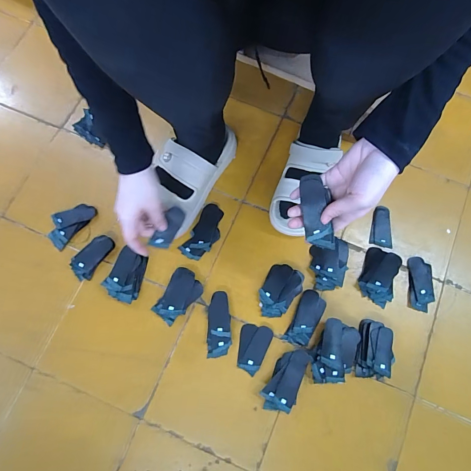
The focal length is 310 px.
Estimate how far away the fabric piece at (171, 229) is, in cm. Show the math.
Edges: (179, 207), (157, 248)
Real span ≈ 7.5 cm
Span in the image = √((179 - 157)² + (248 - 207)²) = 47 px
Depth = focal length × real span / span in the image = 310 × 7.5 / 47 = 49.5 cm
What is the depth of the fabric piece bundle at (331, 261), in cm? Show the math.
Edges: (334, 238), (334, 289)
Real span ≈ 9.1 cm
Span in the image = 289 - 238 = 51 px
Depth = focal length × real span / span in the image = 310 × 9.1 / 51 = 55.3 cm
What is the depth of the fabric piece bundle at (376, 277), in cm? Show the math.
Edges: (392, 252), (376, 305)
Real span ≈ 9.9 cm
Span in the image = √((392 - 376)² + (305 - 252)²) = 55 px
Depth = focal length × real span / span in the image = 310 × 9.9 / 55 = 55.8 cm
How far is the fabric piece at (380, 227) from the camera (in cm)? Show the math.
Edges: (380, 205), (380, 247)
Real span ≈ 8.0 cm
Span in the image = 247 - 205 = 42 px
Depth = focal length × real span / span in the image = 310 × 8.0 / 42 = 59.0 cm
